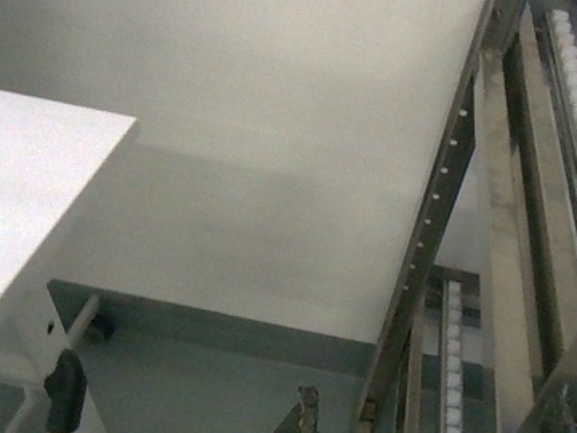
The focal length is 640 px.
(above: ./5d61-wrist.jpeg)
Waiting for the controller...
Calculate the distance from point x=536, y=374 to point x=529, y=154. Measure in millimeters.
roughly 277 millimeters
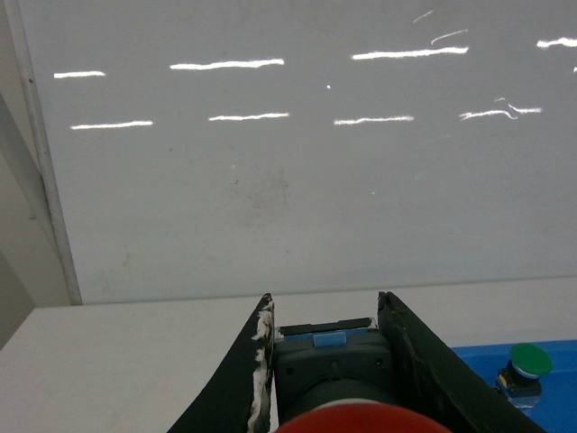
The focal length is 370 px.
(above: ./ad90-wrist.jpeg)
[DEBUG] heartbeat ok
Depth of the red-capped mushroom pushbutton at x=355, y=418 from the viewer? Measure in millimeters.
roughly 56 millimeters
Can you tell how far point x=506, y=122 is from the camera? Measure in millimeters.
roughly 544 millimeters
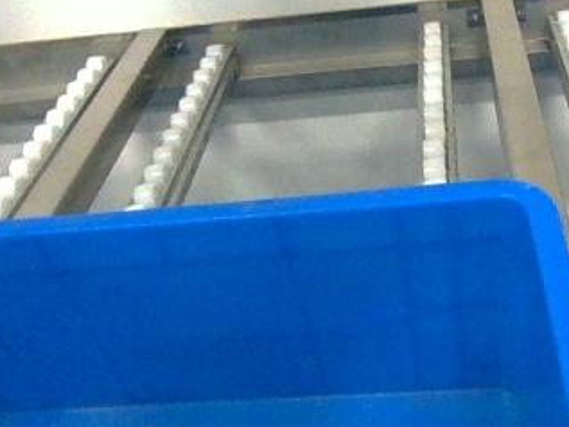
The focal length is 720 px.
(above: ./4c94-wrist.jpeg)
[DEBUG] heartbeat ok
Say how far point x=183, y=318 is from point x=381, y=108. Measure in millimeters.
roughly 666 millimeters
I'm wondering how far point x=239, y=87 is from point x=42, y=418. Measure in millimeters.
roughly 616 millimeters
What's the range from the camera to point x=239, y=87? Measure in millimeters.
roughly 1045 millimeters
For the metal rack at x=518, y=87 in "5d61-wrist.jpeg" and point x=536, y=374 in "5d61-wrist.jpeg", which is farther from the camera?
the metal rack at x=518, y=87 in "5d61-wrist.jpeg"
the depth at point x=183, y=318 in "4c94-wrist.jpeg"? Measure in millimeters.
roughly 457 millimeters
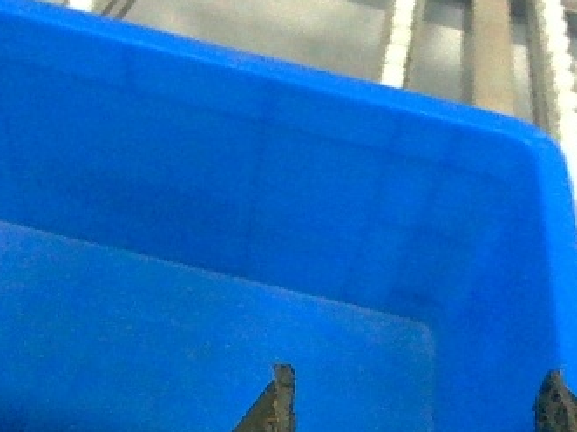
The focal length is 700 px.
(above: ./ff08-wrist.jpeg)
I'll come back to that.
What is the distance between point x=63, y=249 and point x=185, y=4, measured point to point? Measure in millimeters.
roughly 670 millimeters
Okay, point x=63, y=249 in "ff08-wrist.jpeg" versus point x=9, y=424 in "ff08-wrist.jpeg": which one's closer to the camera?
point x=9, y=424 in "ff08-wrist.jpeg"
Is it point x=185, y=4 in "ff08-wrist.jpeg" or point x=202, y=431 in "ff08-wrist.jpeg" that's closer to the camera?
point x=202, y=431 in "ff08-wrist.jpeg"
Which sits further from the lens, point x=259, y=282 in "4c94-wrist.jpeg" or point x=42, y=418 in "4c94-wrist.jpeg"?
point x=42, y=418 in "4c94-wrist.jpeg"
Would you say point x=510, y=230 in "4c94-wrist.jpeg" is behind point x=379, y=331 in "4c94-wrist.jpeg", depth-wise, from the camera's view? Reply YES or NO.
NO
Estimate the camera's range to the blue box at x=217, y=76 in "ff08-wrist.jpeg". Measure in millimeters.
roughly 347 millimeters
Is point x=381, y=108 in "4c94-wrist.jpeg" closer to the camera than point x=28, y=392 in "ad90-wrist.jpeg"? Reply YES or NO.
NO
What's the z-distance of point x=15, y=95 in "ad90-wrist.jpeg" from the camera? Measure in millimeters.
roughly 540 millimeters
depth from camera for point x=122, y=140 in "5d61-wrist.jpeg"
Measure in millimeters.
roughly 758 millimeters
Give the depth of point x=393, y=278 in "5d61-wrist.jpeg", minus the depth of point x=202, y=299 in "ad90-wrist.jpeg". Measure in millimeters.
694 millimeters
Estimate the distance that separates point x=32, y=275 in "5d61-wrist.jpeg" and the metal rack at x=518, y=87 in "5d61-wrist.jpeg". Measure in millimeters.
roughly 574 millimeters
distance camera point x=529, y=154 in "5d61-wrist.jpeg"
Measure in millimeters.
roughly 673 millimeters
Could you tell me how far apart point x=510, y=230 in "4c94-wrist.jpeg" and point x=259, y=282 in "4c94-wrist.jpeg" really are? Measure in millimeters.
roughly 149 millimeters
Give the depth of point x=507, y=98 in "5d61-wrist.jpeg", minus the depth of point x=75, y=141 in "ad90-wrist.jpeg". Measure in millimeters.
265 millimeters
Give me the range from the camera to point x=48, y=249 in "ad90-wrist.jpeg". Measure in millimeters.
roughly 599 millimeters
